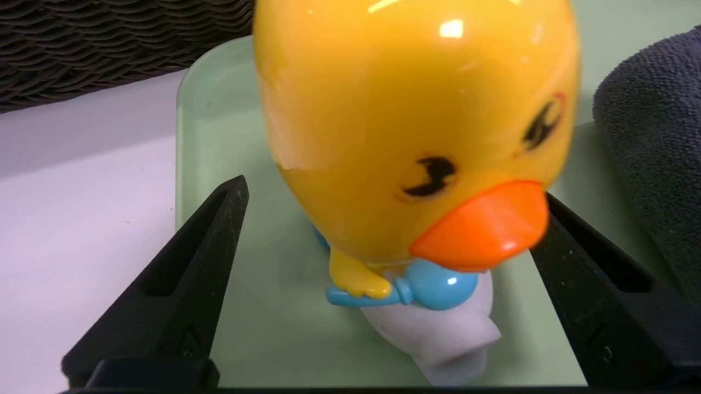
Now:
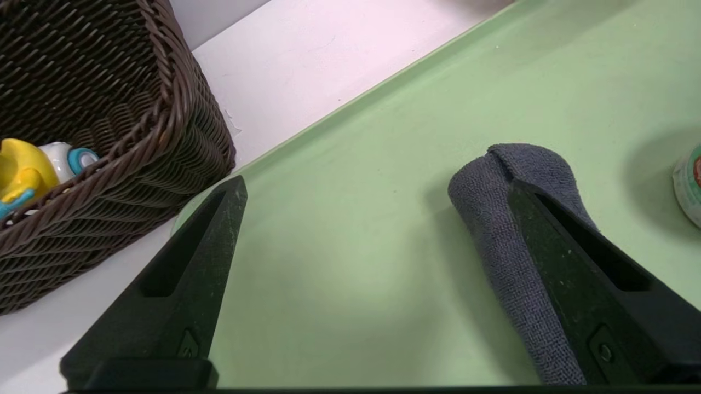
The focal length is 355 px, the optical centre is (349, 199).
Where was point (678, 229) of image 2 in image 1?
out of view
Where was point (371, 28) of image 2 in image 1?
out of view
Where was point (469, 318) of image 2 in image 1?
hidden
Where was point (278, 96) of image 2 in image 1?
out of view
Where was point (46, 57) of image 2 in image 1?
out of view
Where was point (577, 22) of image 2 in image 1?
out of view
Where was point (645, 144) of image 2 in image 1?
out of view
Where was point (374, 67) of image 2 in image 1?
out of view
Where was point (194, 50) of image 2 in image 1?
out of view
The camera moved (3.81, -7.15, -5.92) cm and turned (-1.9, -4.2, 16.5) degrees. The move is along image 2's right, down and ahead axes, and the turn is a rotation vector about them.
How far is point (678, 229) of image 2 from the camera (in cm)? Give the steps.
Match in image 1: out of view, so can't triangulate
Estimated depth: about 17.5 cm
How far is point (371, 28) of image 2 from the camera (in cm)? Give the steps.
Match in image 1: out of view, so can't triangulate
Estimated depth: about 28.8 cm
